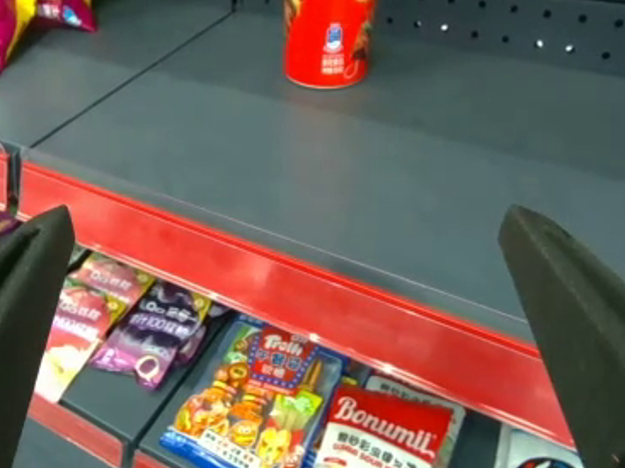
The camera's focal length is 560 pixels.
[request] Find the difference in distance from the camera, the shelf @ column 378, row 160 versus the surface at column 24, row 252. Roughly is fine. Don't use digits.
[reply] ten inches
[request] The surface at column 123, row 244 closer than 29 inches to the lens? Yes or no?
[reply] yes
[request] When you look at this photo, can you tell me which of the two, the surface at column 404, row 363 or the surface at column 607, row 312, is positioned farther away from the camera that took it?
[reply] the surface at column 404, row 363
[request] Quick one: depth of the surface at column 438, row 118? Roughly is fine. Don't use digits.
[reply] sixteen inches
